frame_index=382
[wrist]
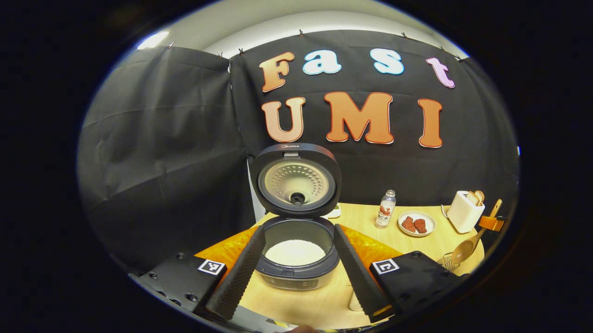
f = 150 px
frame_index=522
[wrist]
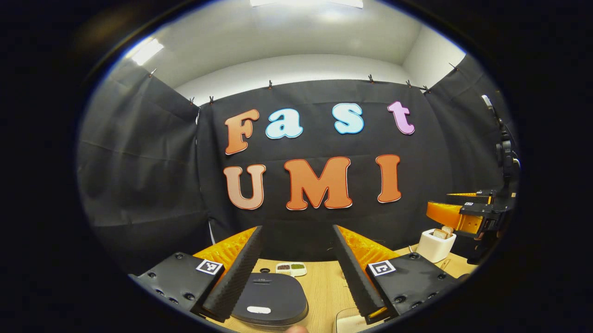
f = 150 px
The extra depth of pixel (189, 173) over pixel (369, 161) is 5.8 in.
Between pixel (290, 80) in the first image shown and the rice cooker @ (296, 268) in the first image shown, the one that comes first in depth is the rice cooker @ (296, 268) in the first image shown.
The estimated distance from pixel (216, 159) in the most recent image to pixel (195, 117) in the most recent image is 19.2 in.
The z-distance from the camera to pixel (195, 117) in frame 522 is 36.8 in.
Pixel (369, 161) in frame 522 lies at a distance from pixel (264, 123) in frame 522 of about 25.1 in.
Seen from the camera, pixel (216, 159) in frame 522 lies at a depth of 35.8 in.
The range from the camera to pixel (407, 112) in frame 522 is 26.3 in.
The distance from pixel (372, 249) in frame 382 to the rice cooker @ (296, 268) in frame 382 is 10.3 in.
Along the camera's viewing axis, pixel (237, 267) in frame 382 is 2.8 in out.
